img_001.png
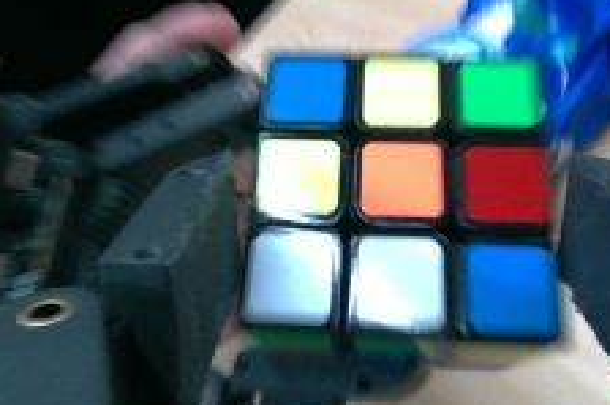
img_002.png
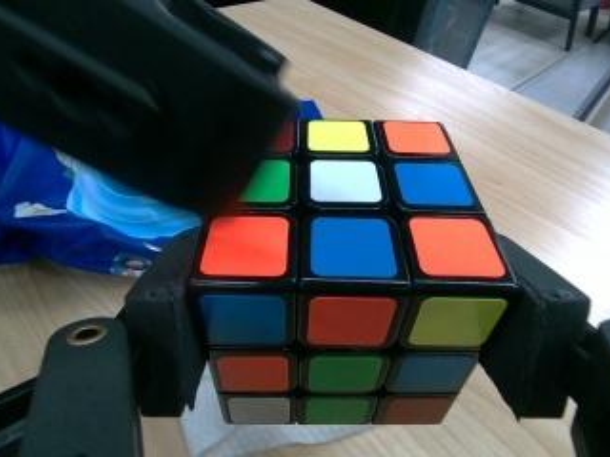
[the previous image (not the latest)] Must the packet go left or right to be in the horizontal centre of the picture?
left
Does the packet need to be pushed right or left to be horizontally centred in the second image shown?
right
